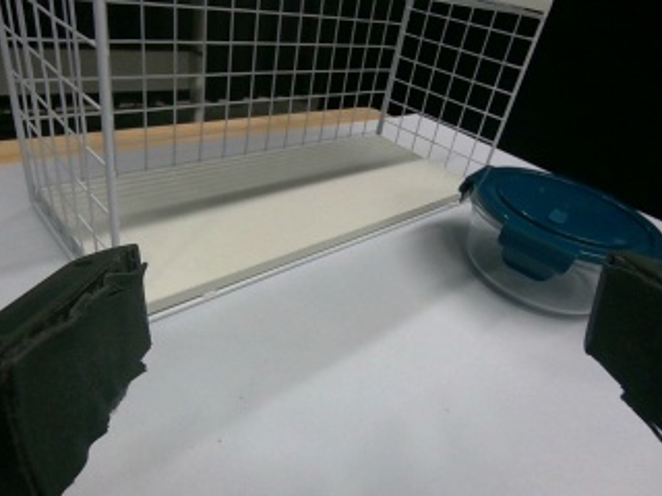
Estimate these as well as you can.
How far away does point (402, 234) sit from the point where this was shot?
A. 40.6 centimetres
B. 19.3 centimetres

A

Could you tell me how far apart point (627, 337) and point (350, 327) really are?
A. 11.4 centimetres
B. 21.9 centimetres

B

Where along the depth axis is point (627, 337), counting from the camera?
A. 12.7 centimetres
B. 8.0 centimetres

B

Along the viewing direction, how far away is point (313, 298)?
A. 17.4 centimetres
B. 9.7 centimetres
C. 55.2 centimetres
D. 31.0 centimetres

D

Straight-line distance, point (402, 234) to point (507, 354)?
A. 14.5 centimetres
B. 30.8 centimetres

A

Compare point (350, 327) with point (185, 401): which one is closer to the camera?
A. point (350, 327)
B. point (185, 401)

B

